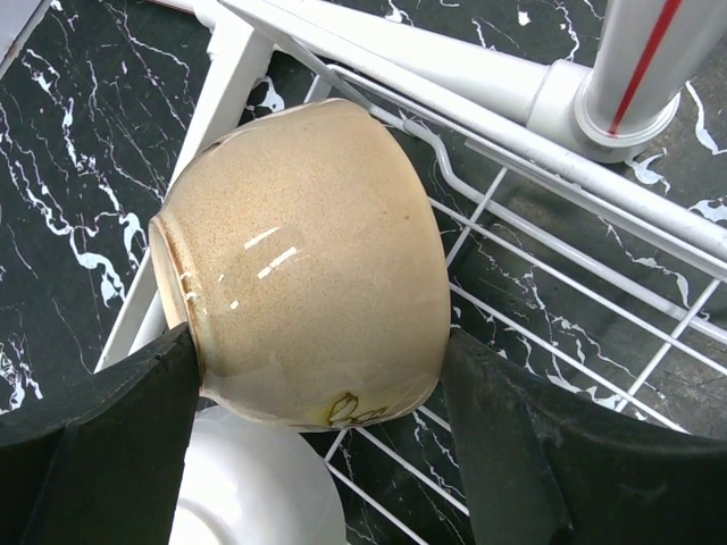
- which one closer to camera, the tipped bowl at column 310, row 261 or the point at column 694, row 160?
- the tipped bowl at column 310, row 261
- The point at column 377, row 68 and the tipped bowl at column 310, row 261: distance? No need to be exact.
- around 5 cm
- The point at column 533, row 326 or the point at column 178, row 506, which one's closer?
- the point at column 178, row 506
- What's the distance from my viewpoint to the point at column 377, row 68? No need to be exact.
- around 12 cm
